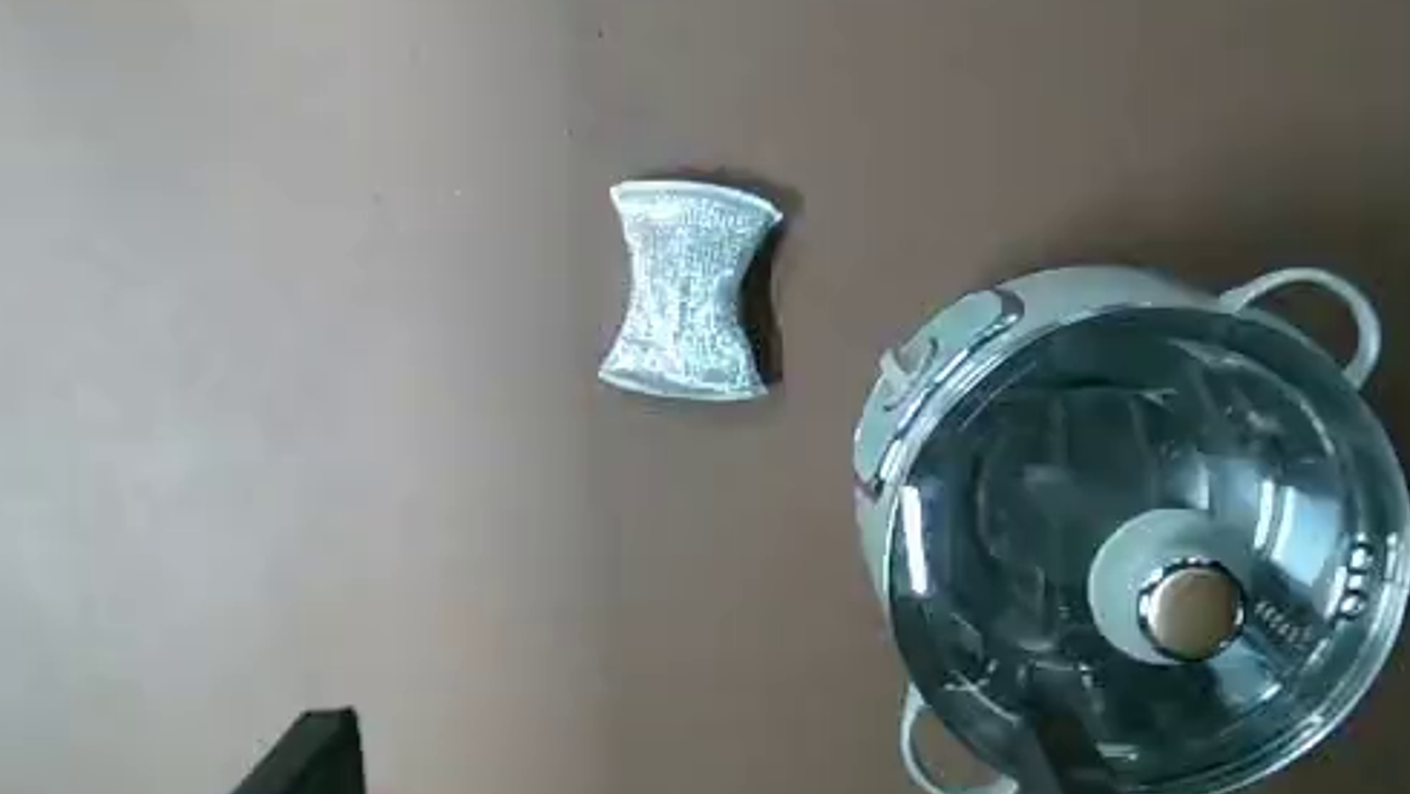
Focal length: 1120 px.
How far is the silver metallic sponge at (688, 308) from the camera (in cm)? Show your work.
Physical size ≈ 11.9 cm
Edge pixels: (682, 399), (698, 183)
Apparent size = √((698 − 682)² + (399 − 183)²) = 217 px
Depth = focal length × physical size ÷ apparent size = 1120 × 11.9 ÷ 217 = 61.4 cm
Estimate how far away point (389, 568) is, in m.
0.651
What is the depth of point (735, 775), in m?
0.667
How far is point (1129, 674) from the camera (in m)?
0.548
